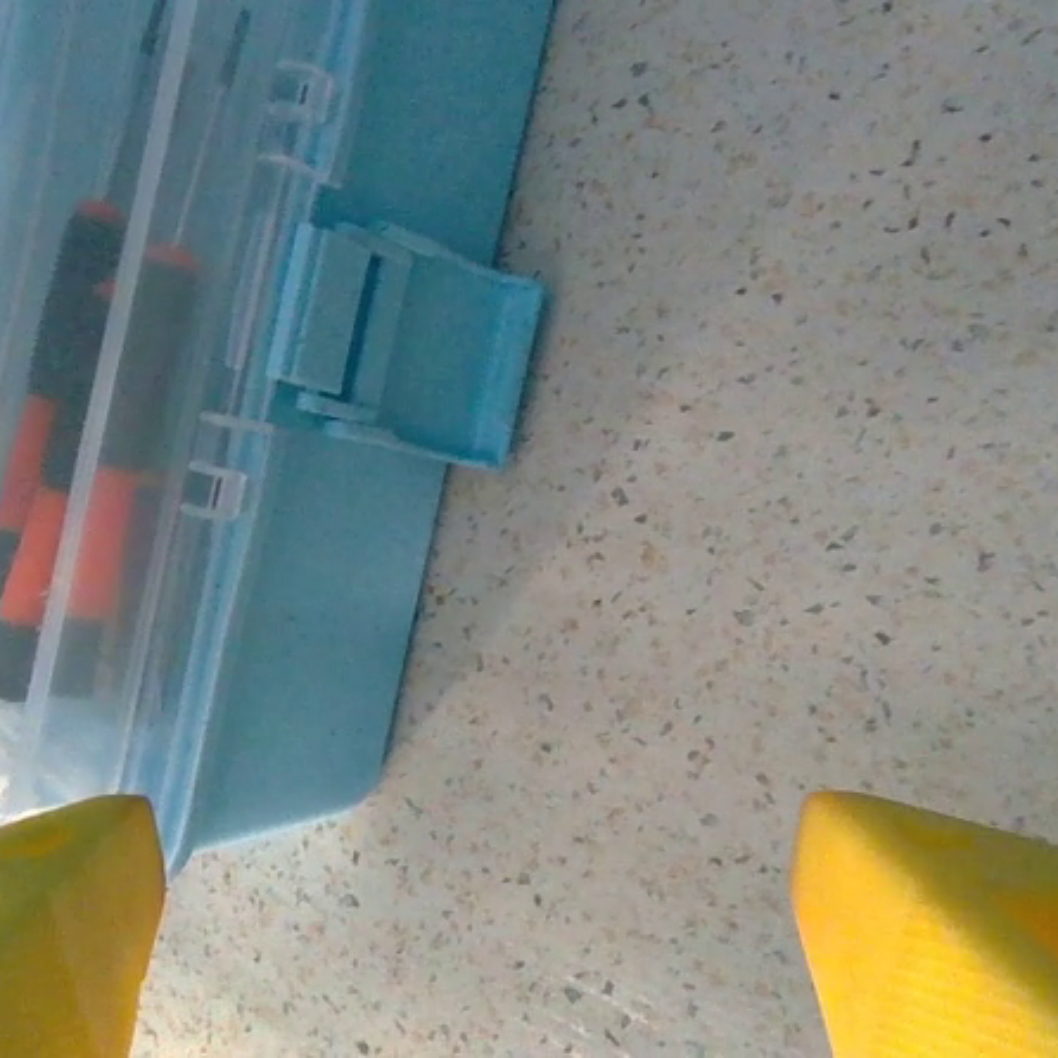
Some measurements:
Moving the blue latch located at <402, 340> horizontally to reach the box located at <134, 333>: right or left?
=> Left.
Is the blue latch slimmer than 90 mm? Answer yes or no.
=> Yes.
